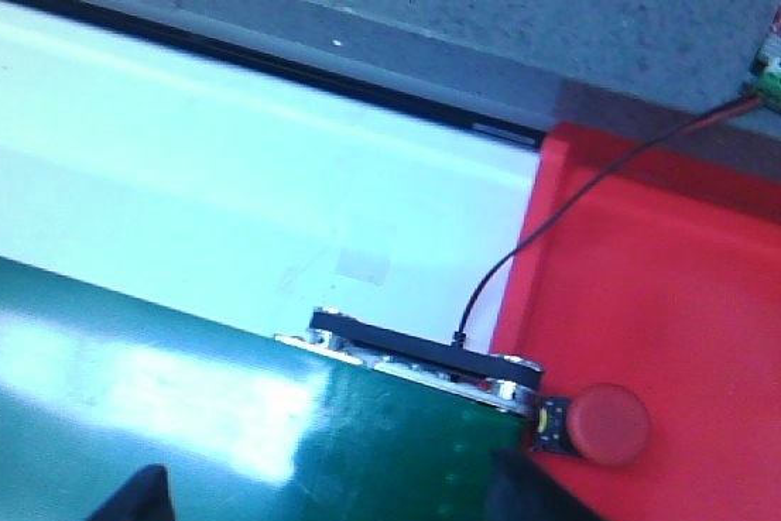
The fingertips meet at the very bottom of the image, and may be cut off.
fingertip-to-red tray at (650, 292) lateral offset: 18.6 cm right.
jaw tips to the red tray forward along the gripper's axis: 29.4 cm.
